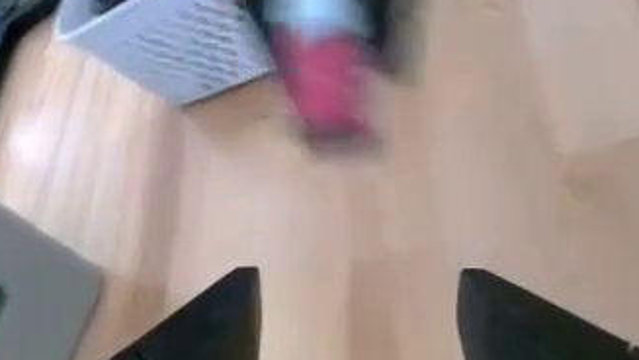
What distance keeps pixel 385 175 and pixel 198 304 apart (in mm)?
204

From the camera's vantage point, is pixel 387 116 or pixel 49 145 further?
pixel 49 145

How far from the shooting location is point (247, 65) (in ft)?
1.200

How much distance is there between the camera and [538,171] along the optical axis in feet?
0.805

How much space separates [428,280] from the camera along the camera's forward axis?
9.75 inches

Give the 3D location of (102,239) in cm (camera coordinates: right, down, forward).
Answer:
(-13.6, 3.7, 39.1)

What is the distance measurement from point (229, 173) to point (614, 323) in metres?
0.214

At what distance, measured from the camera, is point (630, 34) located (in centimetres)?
25.2

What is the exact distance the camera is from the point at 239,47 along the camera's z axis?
0.351m

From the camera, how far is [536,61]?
0.272m

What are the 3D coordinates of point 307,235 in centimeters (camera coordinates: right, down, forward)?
(-0.6, 2.6, 29.6)

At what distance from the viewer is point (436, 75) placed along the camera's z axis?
30.0 centimetres

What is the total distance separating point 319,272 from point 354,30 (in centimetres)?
16.3

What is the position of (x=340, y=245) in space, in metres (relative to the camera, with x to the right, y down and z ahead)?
(0.009, 0.029, 0.282)

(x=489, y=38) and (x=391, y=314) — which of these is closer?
(x=391, y=314)

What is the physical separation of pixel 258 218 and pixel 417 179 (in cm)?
8.8

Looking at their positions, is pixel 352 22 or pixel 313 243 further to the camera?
pixel 313 243

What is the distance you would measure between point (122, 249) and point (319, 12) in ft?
0.907

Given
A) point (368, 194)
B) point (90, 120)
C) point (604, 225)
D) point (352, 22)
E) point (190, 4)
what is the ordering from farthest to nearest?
point (90, 120), point (190, 4), point (368, 194), point (604, 225), point (352, 22)

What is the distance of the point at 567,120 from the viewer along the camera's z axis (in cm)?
24.9

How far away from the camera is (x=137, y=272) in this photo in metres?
0.356

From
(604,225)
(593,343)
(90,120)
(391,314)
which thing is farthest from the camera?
(90,120)

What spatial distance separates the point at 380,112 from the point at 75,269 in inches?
7.52
